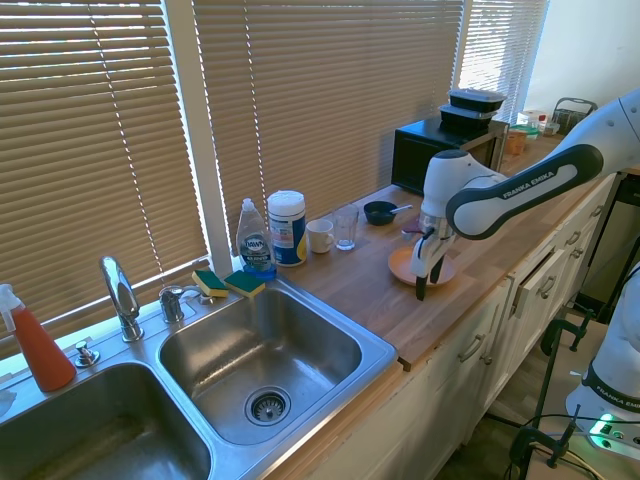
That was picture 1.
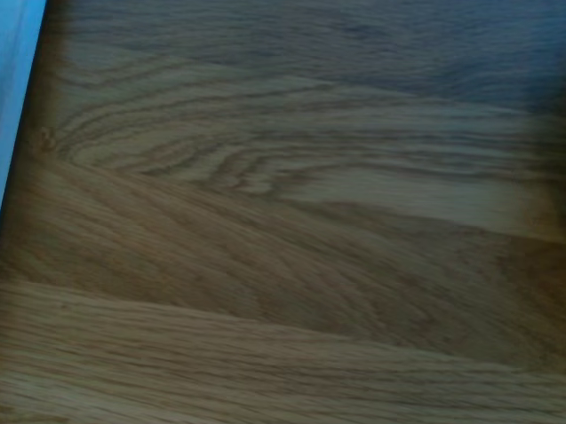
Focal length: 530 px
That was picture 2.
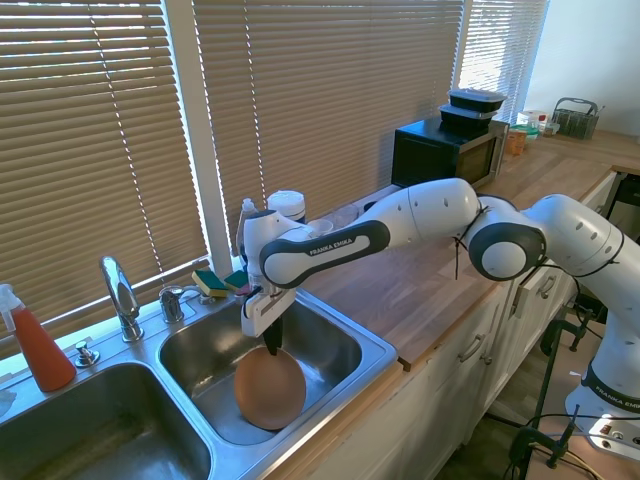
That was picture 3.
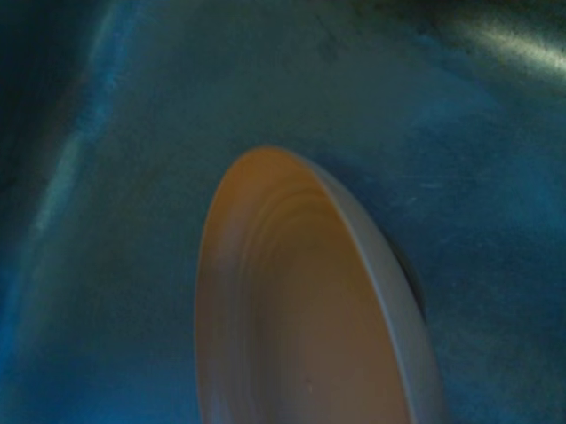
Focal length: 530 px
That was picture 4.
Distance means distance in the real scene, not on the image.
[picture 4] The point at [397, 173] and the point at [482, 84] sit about 5.5 cm from each other.
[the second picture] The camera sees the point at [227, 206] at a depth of 21.4 cm.
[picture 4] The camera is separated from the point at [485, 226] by 24.6 cm.
